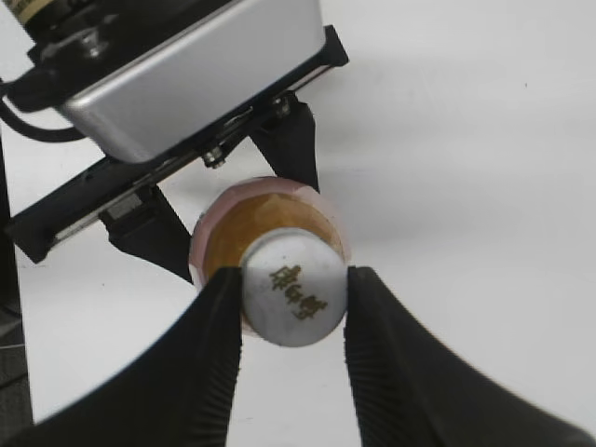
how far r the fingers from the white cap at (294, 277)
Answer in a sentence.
The white cap at (294, 277) sits 7 millimeters from the gripper's fingertips.
